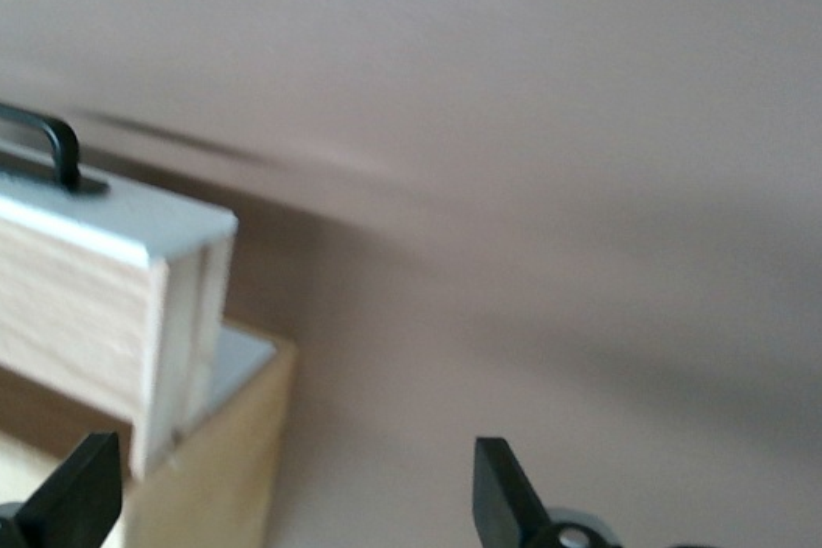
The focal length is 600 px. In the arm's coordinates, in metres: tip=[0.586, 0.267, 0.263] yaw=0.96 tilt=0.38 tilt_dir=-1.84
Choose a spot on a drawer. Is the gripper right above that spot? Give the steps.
Drawer: pixel (27, 274)
Where the gripper would land: (461, 229)
Offset right in the picture ≈ -0.244 m
Offset up in the picture ≈ -0.017 m
Picture right, in the arm's axes = (cos(yaw), sin(yaw)) = (cos(0.96), sin(0.96)) = (0.574, 0.819)
Picture up, in the arm's axes = (-sin(yaw), cos(yaw)) = (-0.819, 0.574)
Move = offset right × picture right + offset up × picture up = -0.244 × (0.574, 0.819) + (-0.017) × (-0.819, 0.574) = (-0.126, -0.210) m
Goal = tip + move = (0.586, 0.267) + (-0.126, -0.210) = (0.460, 0.057) m
Length of the move = √((-0.126)² + (-0.210)²) = 0.245 m
Lined up (within 0.02 m)? 0.245 ≥ 0.02, so no
